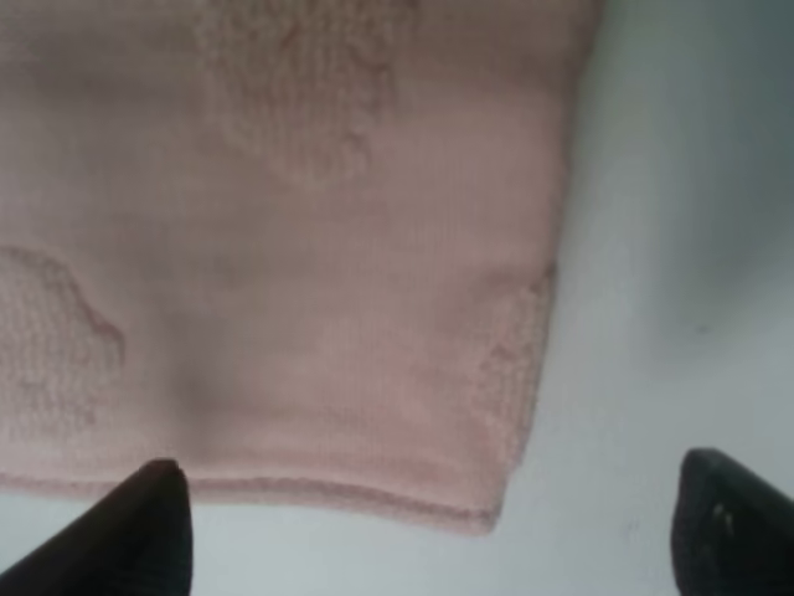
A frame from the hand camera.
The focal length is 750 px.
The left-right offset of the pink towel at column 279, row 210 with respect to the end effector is 0.024 metres to the left.
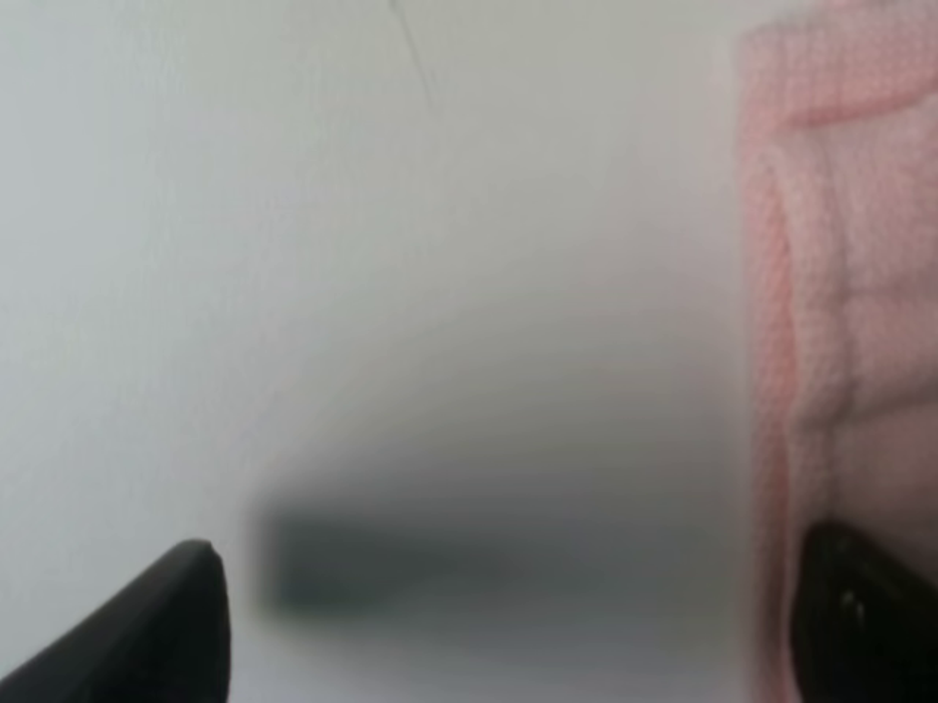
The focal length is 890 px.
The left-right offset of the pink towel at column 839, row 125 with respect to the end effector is 0.040 metres to the right.
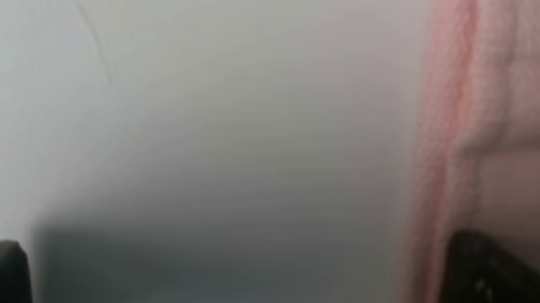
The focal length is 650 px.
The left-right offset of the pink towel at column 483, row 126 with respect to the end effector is 0.044 metres to the right.
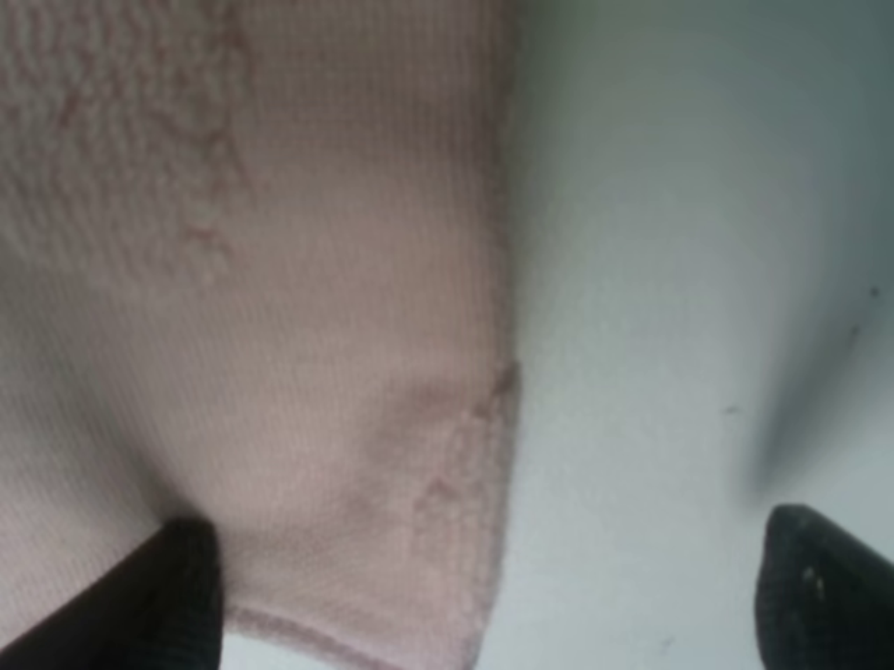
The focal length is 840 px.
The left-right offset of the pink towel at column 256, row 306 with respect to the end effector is 0.027 metres to the left.
